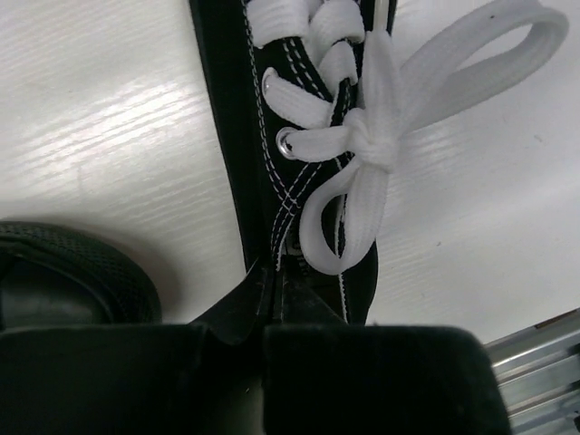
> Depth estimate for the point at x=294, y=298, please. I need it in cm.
The point at x=294, y=298 has a depth from the camera of 9.5 centimetres.
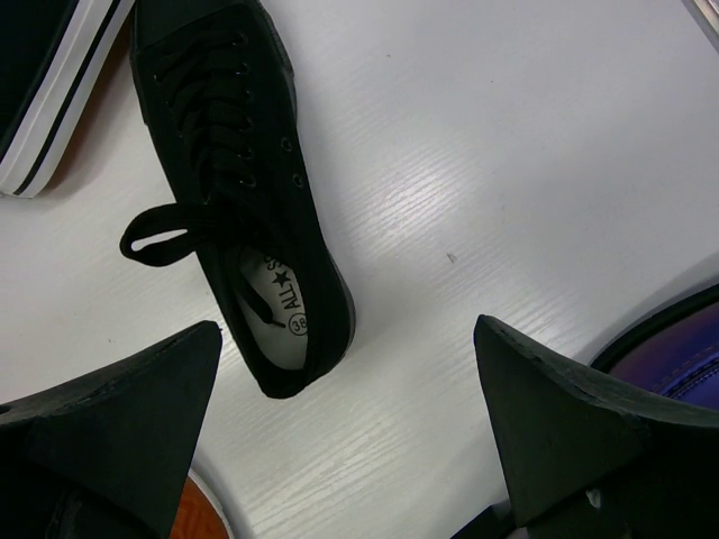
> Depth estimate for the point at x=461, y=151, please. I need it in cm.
The point at x=461, y=151 has a depth from the camera of 26.5 centimetres.
